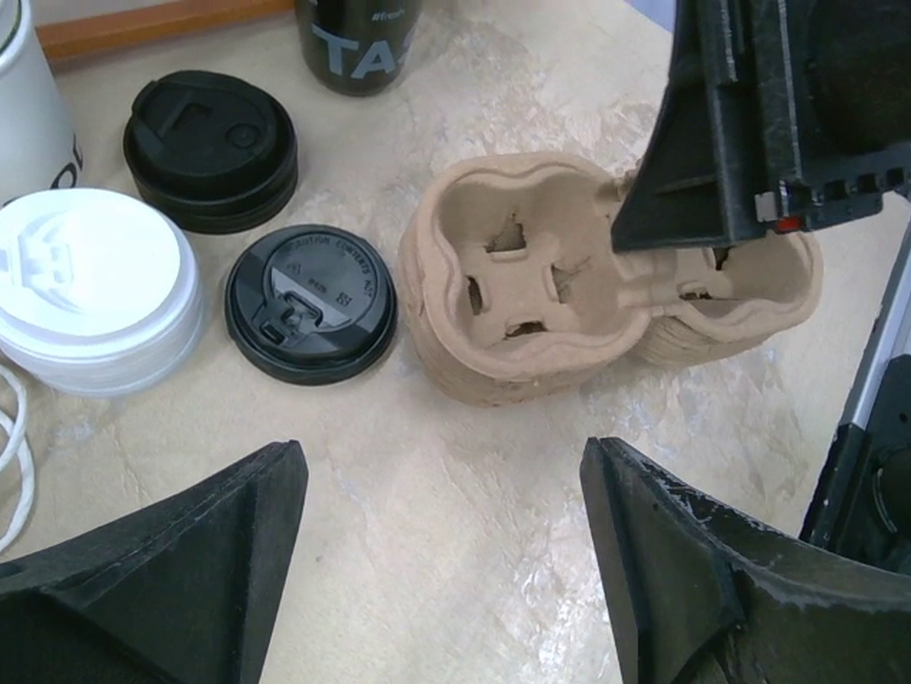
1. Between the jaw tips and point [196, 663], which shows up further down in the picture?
point [196, 663]
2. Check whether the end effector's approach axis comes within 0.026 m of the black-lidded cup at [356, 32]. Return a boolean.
false
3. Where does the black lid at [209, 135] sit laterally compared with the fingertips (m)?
0.133 m left
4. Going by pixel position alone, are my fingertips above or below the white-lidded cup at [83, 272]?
below
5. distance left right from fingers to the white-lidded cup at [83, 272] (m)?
0.167 m left
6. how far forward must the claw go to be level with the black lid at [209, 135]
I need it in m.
0.217 m
